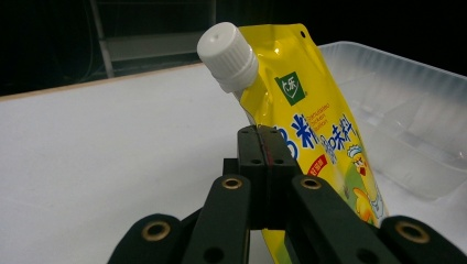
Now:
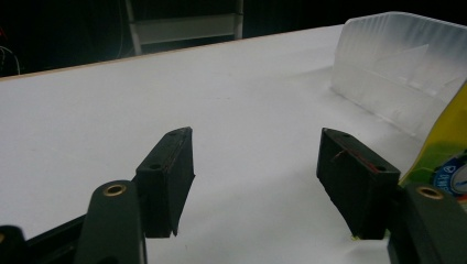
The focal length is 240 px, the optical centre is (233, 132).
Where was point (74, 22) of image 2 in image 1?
[38, 39]
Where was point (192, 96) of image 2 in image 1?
[150, 125]
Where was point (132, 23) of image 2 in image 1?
[102, 40]
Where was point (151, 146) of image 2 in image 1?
[102, 184]
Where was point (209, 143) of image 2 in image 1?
[164, 177]
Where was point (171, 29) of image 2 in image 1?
[143, 45]
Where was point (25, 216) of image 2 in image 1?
out of view
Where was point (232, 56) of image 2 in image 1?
[196, 81]
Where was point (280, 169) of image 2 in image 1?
hidden
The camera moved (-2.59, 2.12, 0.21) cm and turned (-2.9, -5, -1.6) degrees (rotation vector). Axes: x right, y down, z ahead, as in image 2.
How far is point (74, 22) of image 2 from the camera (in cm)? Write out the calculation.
Same point in image 1: (38, 39)
Lens distortion: small
With the camera's turn undone = (38, 39) rotated by (2.9, 5, 1.6) degrees = (70, 26)
Disparity in x = 70 - 74 = -4 px, too small to triangulate
Depth by eye ≈ 131.8 cm
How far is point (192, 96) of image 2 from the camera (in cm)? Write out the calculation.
Same point in image 1: (150, 125)
Lens distortion: small
With the camera's turn undone = (150, 125) rotated by (2.9, 5, 1.6) degrees = (173, 111)
Disparity in x = 173 - 192 = -19 px
Pixels from centre = 173 - 233 = -60 px
Depth = (focal length * move right - pixels from centre * move ahead) / disparity = (240 * (-2.59) - (-60) * 0.21) / (-19) = (-621.6 - (-12.6)) / (-19) = -609 / (-19) = 32.1 cm
